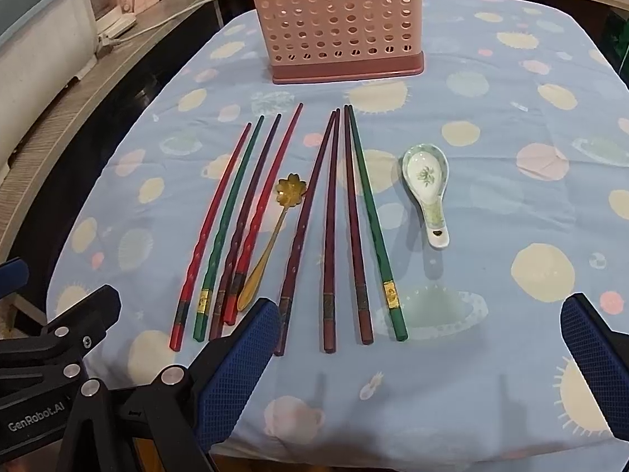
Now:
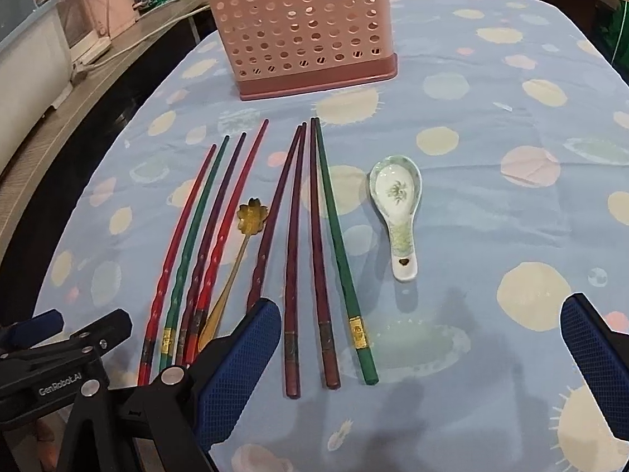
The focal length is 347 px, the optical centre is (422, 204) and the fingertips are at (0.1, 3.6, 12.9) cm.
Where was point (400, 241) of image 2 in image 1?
[432, 217]
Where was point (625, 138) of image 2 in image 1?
[627, 142]
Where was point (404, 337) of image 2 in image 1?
[430, 300]
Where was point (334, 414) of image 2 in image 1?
[366, 368]
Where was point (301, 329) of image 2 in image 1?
[338, 291]
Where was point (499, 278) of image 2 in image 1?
[514, 255]
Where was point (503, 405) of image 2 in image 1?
[514, 365]
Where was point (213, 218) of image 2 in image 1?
[252, 190]
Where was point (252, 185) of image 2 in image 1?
[289, 162]
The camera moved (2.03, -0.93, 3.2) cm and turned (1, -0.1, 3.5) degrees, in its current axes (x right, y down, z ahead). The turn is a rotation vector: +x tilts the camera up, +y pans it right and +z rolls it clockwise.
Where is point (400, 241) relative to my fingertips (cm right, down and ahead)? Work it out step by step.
In image 1: (432, 217)
Lens distortion: small
Without the rotation = (432, 217) rotated by (-1, 0.1, -3.5) degrees = (434, 222)
Disparity in x = 434 - 400 = 34 px
Pixels from centre = 434 - 422 = 12 px
Depth = (focal length × move right - pixels from centre × move ahead) / disparity = (347 × 2.03 - 12 × 3.2) / 34 = (704.41 - 38.4) / 34 = 666.01 / 34 = 19.6 cm
Right of the camera = (x - centre x) × depth / focal length = (400 - 422) × 19.6 / 347 = -1.2 cm
Down from the camera = (y - centre y) × depth / focal length = (241 - 204) × 19.6 / 347 = 2.1 cm
From the fingertips = (right, down, depth) - fingertips = (-1.2, 2.1, 19.6) - (0.1, 3.6, 12.9) = (-1.3, -1.5, 6.7) cm
If I closed now, would that point be between the fingertips? no
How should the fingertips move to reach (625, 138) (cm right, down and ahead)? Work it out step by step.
In image 1: (627, 142)
Lens distortion: too large to triangulate
Estimated depth ≈ 28.7 cm
Right of the camera ≈ 19.4 cm
Down from the camera ≈ -6.4 cm
From the fingertips = (right, down, depth) - fingertips = (19.4, -6.4, 28.7) - (0.1, 3.6, 12.9) = (19.3, -10.0, 15.8) cm
If I closed now, would that point be between the fingertips? no
